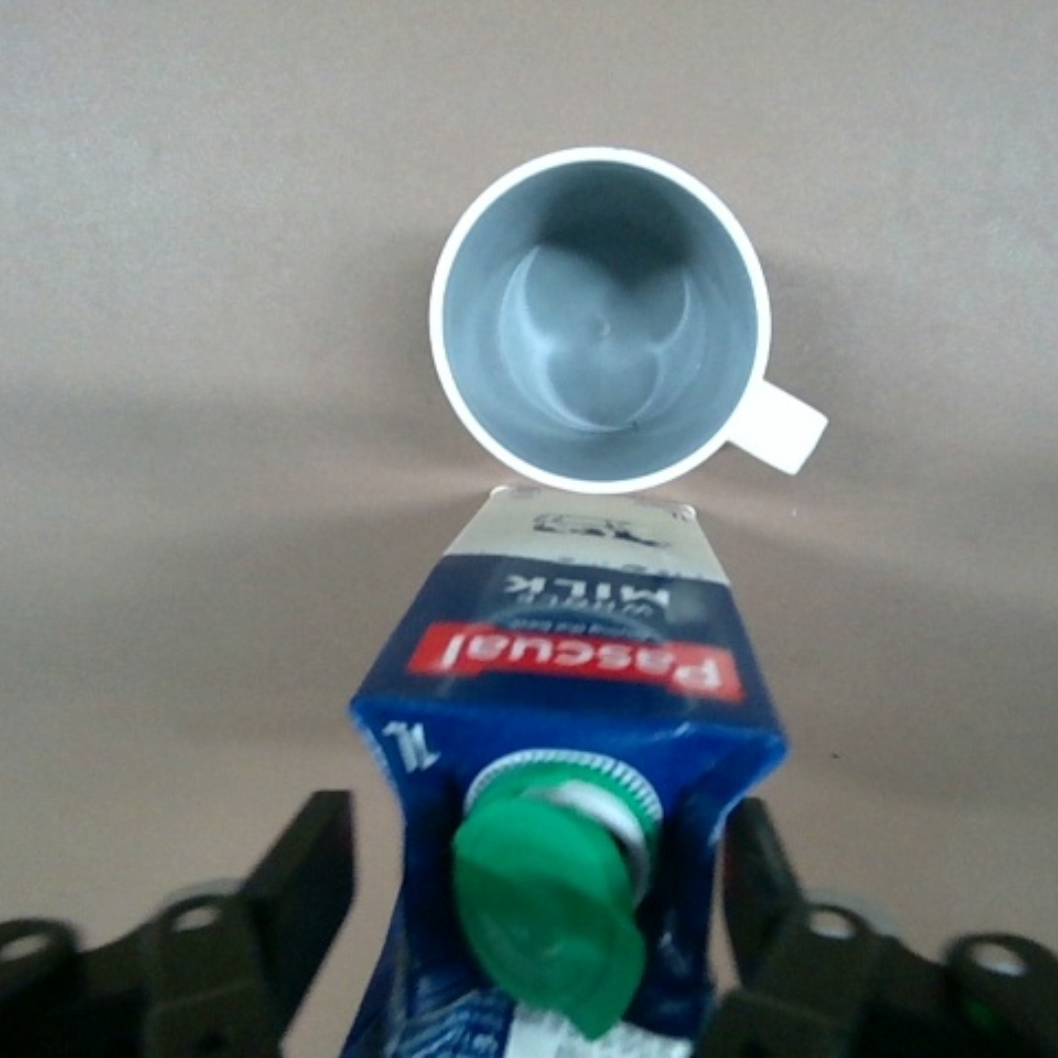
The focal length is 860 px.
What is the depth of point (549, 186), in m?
0.214
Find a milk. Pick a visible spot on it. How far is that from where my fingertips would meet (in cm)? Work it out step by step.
Where the fingertips would meet: at (537, 861), depth ≈ 16.4 cm
Milk: at (560, 706), depth ≈ 13.5 cm
Forward = object depth - fingertip depth = 13.5 - 16.4 = -2.9 cm
Right of the fingertips ≈ 0.6 cm
Down from the fingertips ≈ -3.6 cm
Distance = sqrt(forward^2 + right^2 + down^2) = sqrt((-2.9)^2 + 0.6^2 + (-3.6)^2) = 4.7 cm
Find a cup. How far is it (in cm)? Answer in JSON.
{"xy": [602, 320], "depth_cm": 29.5}
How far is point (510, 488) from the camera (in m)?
0.295
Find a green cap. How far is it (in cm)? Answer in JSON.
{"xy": [552, 902], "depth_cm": 12.7}
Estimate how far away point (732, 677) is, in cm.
15.0
